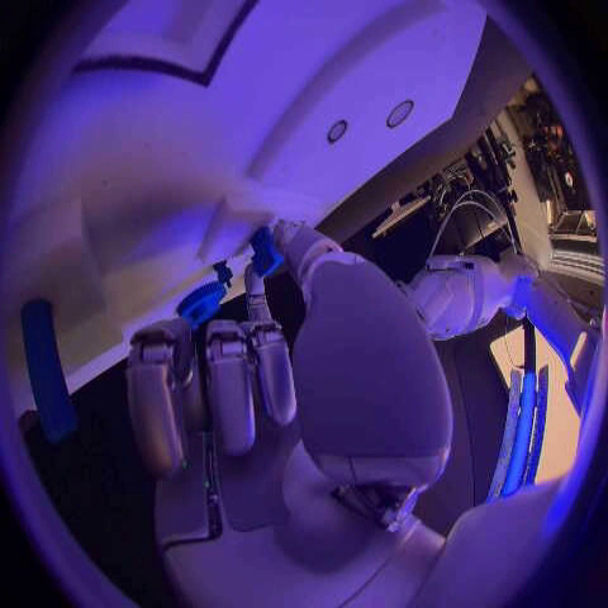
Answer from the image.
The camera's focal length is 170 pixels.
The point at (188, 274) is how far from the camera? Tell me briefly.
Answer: About 12.0 centimeters.
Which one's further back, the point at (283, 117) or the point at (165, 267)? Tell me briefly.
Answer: The point at (165, 267) is further.
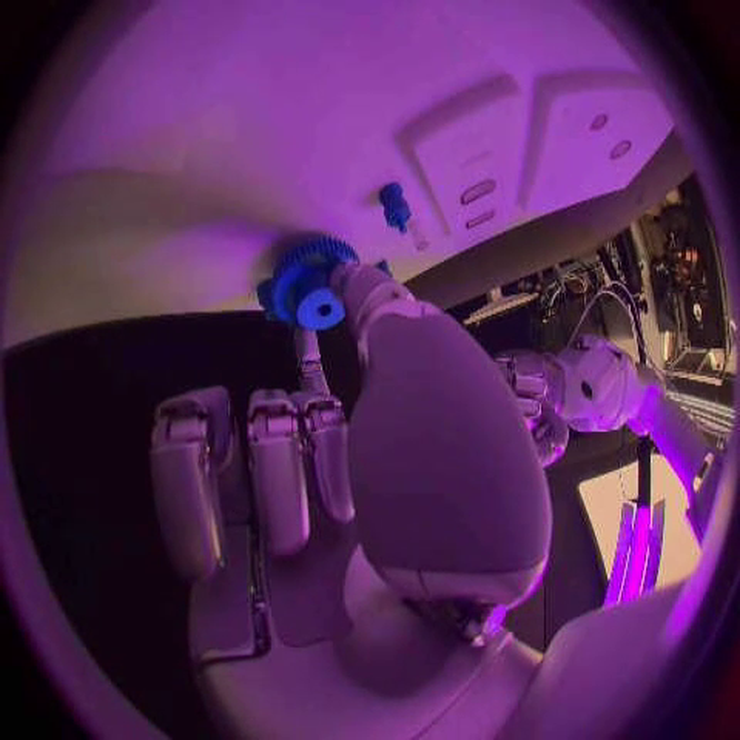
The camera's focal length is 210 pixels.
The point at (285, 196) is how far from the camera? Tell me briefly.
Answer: About 7.7 centimeters.
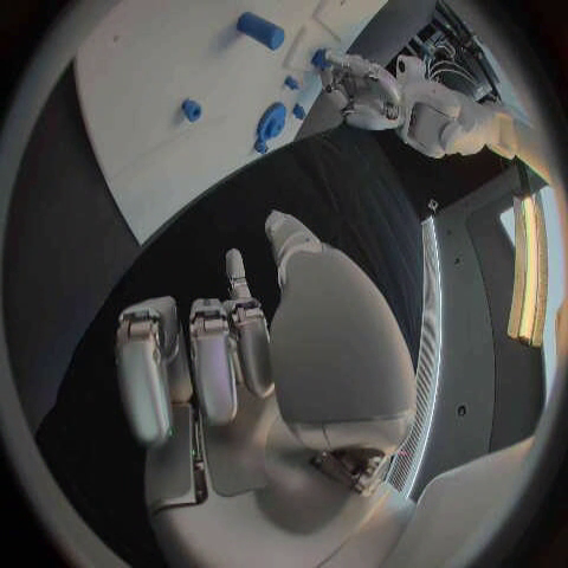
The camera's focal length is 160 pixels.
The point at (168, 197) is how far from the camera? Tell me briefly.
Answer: About 16.7 centimeters.
